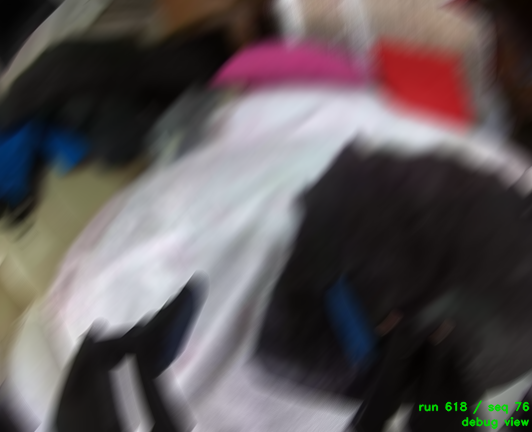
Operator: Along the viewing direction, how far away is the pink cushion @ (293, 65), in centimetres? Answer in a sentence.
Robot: I'd estimate 36.2 centimeters.
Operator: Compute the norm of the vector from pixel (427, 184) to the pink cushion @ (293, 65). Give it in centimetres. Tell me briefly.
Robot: ~40.6 centimeters
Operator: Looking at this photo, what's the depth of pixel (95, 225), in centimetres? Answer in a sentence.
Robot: It's roughly 33.6 centimeters from the lens.
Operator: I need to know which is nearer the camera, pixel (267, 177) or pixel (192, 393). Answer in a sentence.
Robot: Pixel (192, 393) is closer to the camera.
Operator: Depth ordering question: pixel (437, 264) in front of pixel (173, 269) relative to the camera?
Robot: Yes.
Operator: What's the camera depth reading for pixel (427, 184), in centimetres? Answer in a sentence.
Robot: Pixel (427, 184) sits about 15.5 centimeters away.
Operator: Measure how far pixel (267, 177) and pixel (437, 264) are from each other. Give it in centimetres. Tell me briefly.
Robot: Around 24.5 centimeters, point to point.
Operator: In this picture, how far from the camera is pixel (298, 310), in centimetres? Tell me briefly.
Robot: 10.9 centimeters, roughly.
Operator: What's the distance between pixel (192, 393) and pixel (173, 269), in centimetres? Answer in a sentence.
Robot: I get 14.2 centimeters.
